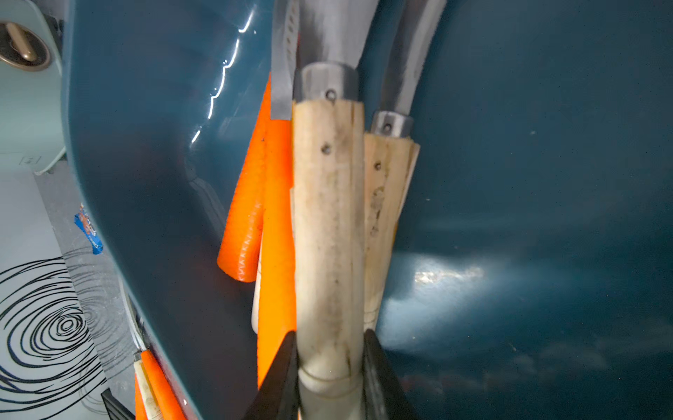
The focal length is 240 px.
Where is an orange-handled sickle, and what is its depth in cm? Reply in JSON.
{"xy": [167, 401], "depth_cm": 33.5}
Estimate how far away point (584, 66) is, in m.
0.076
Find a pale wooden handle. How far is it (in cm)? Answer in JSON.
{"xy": [328, 194], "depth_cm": 6.8}
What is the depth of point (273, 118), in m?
0.110
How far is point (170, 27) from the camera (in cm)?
11.7
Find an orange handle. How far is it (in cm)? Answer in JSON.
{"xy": [242, 241], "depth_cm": 15.2}
